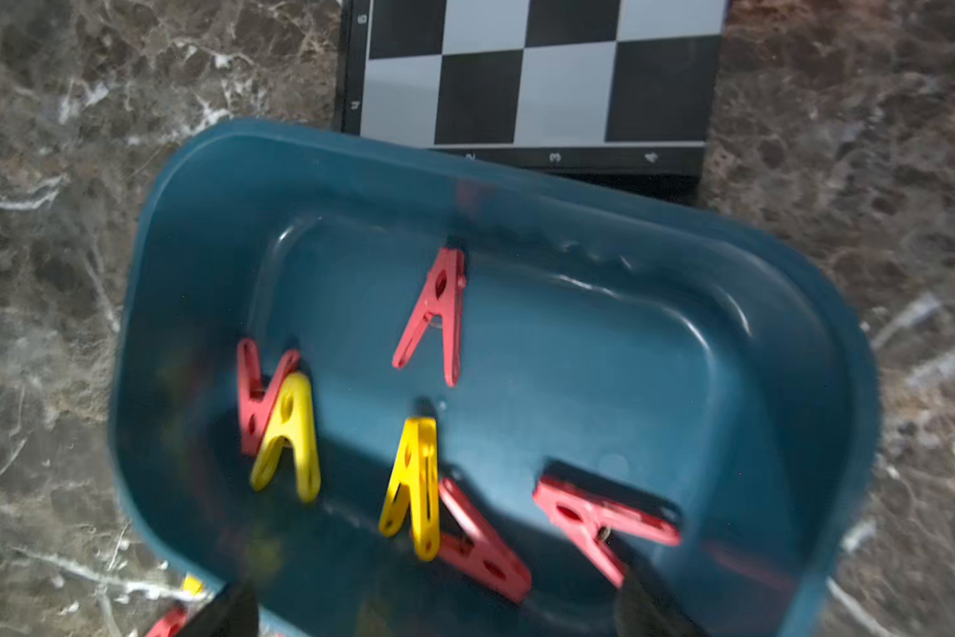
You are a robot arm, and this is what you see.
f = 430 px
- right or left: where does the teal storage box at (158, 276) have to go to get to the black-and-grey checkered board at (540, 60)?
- right
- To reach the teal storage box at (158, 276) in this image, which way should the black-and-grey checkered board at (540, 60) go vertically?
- down
